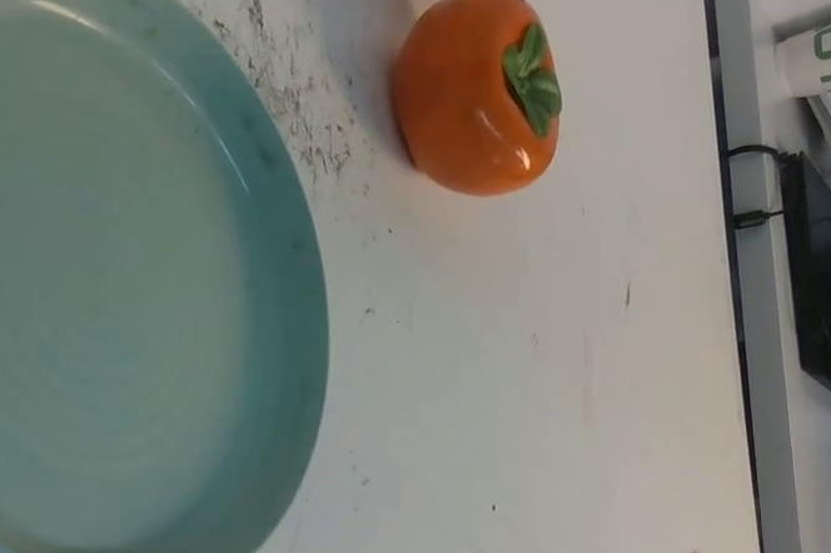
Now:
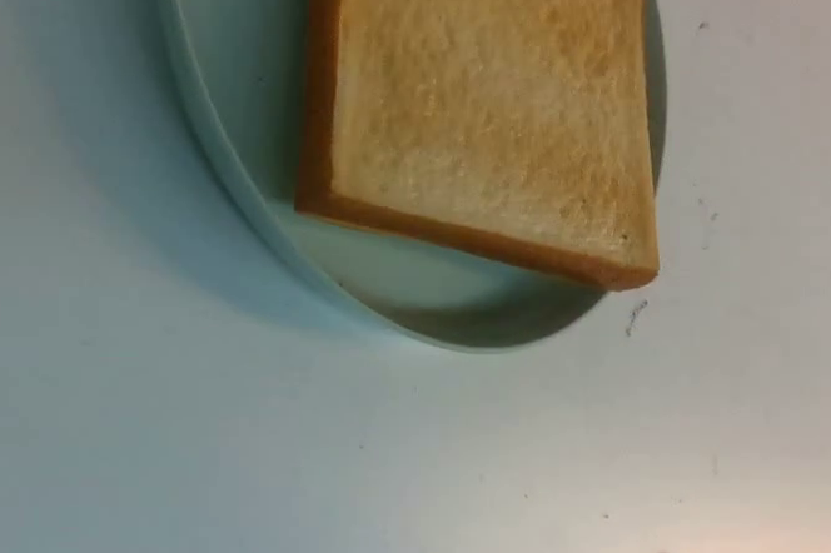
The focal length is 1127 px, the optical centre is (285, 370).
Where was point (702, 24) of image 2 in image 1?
[368, 310]
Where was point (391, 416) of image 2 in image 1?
out of view
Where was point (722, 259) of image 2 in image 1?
[368, 523]
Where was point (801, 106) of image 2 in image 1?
[447, 391]
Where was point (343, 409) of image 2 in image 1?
out of view
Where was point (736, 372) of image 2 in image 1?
out of view
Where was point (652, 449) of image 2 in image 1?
out of view
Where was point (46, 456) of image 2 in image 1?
out of view
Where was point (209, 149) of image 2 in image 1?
out of view
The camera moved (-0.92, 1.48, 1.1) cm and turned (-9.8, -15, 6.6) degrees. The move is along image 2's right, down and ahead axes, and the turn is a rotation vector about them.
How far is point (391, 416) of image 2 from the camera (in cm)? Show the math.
Match in image 1: out of view, so can't triangulate
Depth ≈ 30.2 cm
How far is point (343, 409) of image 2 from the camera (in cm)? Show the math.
Match in image 1: out of view, so can't triangulate
Depth ≈ 29.2 cm
